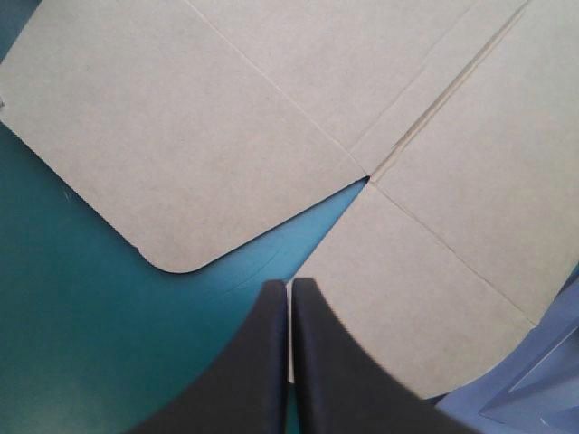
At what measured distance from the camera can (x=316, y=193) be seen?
0.208 m

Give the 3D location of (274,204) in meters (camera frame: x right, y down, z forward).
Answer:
(-0.005, 0.005, 0.205)

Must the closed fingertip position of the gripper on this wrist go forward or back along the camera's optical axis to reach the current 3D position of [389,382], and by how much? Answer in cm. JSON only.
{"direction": "back", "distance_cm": 4.9}

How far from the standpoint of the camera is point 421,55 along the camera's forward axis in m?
0.228

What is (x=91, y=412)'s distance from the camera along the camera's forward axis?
0.182 m

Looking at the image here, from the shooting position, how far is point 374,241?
206 millimetres

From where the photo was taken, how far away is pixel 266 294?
10.5 cm

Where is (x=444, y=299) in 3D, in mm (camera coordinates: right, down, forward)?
(72, 48, 204)

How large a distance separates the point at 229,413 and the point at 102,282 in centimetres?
14.8

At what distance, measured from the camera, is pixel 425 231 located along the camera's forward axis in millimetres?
210

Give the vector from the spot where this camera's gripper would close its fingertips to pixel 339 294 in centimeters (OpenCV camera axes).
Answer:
(2.2, 1.3, 8.0)

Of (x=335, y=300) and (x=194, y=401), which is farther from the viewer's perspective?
(x=335, y=300)

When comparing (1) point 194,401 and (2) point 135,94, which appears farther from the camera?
(2) point 135,94

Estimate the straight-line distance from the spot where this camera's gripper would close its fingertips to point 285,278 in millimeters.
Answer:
80

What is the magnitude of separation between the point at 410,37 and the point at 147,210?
0.155 metres

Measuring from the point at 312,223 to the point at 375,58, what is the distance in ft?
0.295

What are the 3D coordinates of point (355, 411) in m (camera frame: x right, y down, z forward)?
(0.010, 0.030, 0.062)

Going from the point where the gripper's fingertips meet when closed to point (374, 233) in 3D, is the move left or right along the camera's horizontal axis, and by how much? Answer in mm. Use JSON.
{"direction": "right", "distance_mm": 39}

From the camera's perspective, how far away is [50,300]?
189mm

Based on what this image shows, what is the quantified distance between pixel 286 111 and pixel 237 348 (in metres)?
0.149

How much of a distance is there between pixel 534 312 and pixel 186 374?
0.518 ft

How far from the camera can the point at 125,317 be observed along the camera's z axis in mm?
190

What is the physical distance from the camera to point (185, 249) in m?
0.197

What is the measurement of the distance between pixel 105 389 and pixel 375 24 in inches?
8.22
